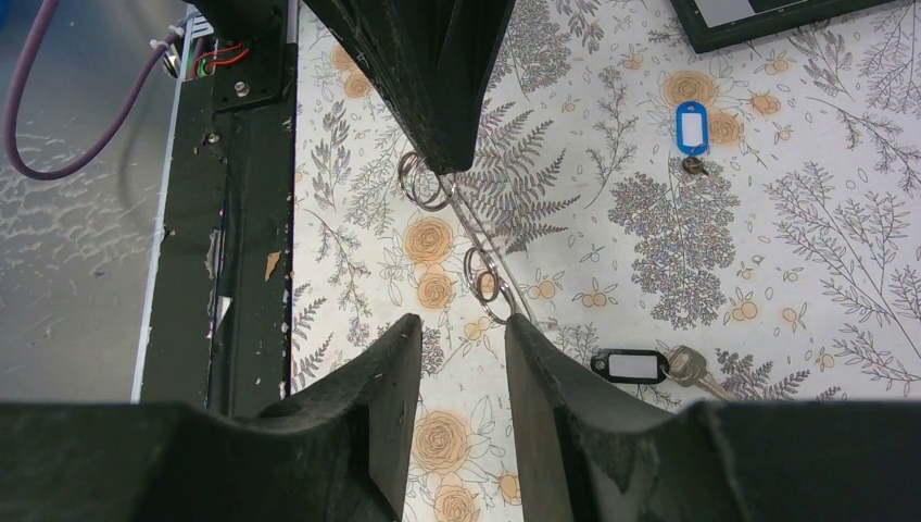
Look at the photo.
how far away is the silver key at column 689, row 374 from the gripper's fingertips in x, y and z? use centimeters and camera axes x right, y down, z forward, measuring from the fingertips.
(14.5, 5.1, 15.2)

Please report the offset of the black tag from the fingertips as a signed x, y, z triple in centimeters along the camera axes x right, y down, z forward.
(10.9, 4.7, 15.6)

